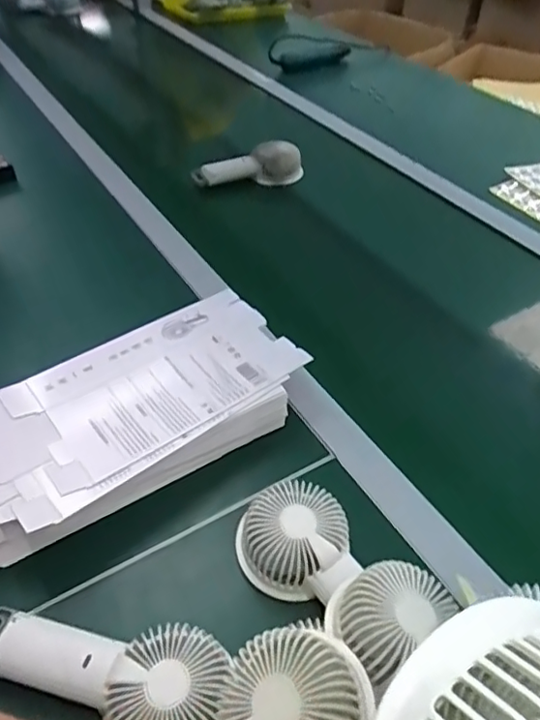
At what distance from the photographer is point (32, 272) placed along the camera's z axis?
4.064 ft

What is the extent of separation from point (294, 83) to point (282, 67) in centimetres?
8.8

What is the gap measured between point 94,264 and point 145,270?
0.425ft

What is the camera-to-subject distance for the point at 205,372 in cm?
53.4

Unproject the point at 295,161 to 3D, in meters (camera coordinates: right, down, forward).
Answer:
(0.040, -0.310, 0.893)

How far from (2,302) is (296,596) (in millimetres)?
1057

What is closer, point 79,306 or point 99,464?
point 99,464

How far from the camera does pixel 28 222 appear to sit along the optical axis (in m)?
1.063

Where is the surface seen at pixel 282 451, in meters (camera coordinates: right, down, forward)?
(0.011, 0.086, 0.539)

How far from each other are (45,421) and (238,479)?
17.7 cm

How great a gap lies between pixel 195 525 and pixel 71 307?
1.044m

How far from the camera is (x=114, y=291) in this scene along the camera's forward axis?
1.462 metres

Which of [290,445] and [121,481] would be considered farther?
[290,445]

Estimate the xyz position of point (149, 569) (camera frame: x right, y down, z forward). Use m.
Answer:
(-0.097, 0.168, 0.459)

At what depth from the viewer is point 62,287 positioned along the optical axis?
1.311 metres

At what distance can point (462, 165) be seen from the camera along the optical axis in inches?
64.21

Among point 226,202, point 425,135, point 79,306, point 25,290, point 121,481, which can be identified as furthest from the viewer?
point 425,135

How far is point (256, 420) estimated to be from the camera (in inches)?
20.65

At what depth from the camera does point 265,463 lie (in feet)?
1.746

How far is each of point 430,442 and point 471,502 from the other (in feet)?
0.382

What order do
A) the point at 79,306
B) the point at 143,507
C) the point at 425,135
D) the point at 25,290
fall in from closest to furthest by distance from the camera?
the point at 143,507 < the point at 25,290 < the point at 79,306 < the point at 425,135

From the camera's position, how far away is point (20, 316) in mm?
1321

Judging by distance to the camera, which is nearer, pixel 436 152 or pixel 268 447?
pixel 268 447
